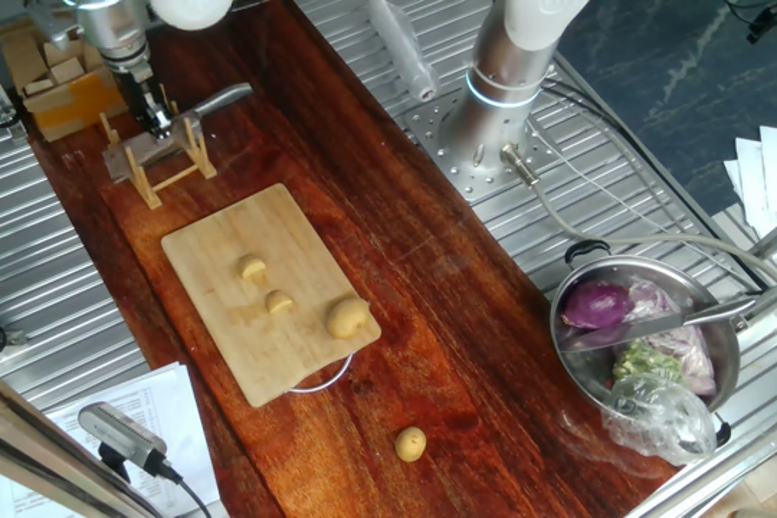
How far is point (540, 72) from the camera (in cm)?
102.9
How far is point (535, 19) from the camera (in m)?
0.915
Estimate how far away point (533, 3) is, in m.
0.888
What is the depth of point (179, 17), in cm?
76.8
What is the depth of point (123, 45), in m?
0.902
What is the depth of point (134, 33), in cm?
90.0
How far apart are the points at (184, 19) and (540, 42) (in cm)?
50.8
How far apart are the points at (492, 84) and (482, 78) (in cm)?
1.9
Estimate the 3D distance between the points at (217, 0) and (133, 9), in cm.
17.5
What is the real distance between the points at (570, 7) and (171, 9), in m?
0.530
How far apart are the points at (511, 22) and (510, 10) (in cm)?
2.2
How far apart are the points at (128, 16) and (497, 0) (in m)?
0.514
